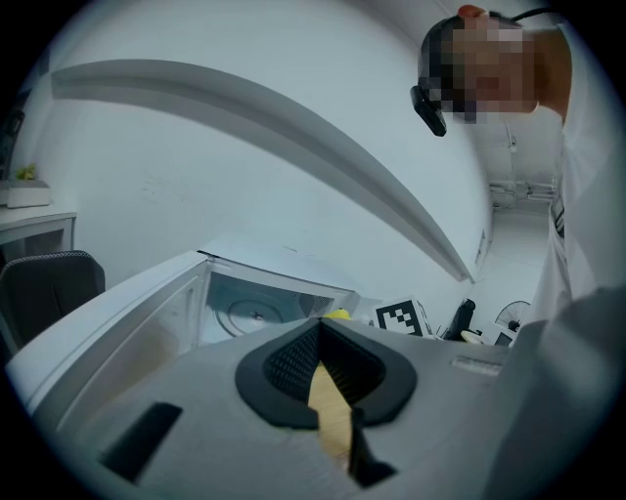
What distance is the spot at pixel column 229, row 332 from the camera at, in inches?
12.5 inches
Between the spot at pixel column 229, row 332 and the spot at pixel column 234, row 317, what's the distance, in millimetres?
63 millimetres
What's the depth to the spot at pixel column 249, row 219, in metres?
0.585 metres
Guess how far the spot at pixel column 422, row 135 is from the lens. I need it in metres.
0.655 metres
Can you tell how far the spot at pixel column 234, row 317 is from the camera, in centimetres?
37.5 centimetres
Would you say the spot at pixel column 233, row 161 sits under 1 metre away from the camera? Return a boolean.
true
